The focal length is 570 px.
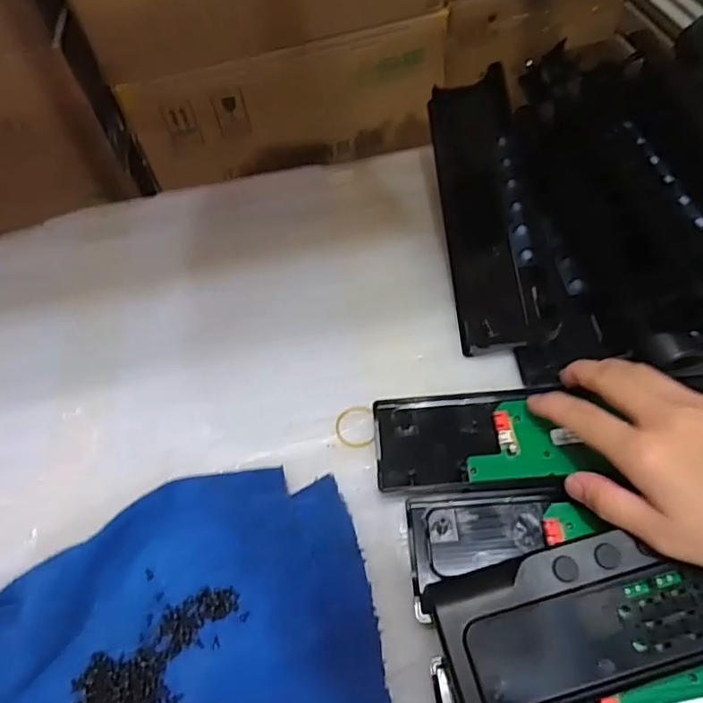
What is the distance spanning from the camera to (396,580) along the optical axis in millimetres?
320

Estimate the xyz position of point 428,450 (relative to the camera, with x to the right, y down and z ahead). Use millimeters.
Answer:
(49, 63, 360)

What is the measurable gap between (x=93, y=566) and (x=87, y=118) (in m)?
1.027

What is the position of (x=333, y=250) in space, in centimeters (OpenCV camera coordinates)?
(-1.5, -8.4, 47.6)

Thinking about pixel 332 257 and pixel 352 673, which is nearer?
pixel 352 673

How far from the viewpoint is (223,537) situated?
33.4 cm

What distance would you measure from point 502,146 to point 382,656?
1.224ft

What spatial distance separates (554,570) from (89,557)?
0.822 feet

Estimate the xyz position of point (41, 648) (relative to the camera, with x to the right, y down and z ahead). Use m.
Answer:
(-0.165, 0.158, 0.302)

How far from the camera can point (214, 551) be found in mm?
331

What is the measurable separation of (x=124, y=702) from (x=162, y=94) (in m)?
0.874

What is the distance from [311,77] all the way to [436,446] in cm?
80.0

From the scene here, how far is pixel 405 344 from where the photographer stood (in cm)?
41.0

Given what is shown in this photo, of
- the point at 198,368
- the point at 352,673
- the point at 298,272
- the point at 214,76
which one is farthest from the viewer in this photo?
the point at 214,76

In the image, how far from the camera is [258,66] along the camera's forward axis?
0.919m

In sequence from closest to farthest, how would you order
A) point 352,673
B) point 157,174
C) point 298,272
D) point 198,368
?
point 352,673 → point 198,368 → point 298,272 → point 157,174

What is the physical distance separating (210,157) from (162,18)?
237mm

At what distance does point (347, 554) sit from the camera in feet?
1.069

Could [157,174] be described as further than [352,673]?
Yes

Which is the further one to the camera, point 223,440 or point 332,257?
point 332,257

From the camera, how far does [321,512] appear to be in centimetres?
33.8

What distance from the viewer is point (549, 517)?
0.321 m

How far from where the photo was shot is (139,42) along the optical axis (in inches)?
32.93
